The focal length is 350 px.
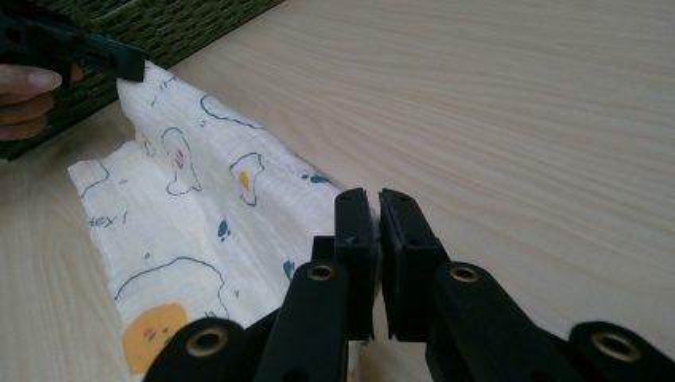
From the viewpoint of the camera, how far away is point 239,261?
0.192 metres

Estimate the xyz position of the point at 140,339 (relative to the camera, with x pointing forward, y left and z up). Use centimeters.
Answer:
(18.1, 10.3, -7.9)

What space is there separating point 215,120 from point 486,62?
209 millimetres

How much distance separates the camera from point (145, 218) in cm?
23.8

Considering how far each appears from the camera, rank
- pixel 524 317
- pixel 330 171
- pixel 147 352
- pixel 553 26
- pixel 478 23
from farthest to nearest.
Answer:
pixel 478 23, pixel 553 26, pixel 330 171, pixel 147 352, pixel 524 317

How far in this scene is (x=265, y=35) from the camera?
0.407 m

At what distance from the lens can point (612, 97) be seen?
0.216 metres

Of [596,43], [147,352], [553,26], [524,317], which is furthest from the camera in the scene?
[553,26]

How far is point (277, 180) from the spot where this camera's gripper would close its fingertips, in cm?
6.4

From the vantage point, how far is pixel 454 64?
0.279 m

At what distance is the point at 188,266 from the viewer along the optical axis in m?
0.206

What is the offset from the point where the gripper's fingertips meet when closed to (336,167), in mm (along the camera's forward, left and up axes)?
(121, 9, 22)

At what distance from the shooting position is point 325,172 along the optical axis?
0.764 feet

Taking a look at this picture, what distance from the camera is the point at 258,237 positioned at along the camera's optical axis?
18.1cm

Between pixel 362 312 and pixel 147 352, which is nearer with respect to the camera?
pixel 362 312

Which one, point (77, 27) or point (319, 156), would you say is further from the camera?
point (77, 27)

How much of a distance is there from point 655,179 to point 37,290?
36.8 centimetres

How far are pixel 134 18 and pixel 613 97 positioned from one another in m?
0.440

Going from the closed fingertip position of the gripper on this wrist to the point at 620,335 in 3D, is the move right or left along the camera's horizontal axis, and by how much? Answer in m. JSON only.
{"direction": "right", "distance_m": 0.037}

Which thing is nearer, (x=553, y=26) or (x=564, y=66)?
(x=564, y=66)

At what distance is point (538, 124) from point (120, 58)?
0.964ft

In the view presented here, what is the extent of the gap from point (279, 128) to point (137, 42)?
23.3cm

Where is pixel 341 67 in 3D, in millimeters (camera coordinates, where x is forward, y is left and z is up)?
(316, -4, 113)

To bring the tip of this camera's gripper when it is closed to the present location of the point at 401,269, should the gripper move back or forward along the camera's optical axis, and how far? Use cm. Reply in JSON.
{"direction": "back", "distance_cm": 3.8}

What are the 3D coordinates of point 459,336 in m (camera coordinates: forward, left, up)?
(0.056, -0.020, -0.024)

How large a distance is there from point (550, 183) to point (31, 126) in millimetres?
389

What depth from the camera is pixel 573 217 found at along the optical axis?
170mm
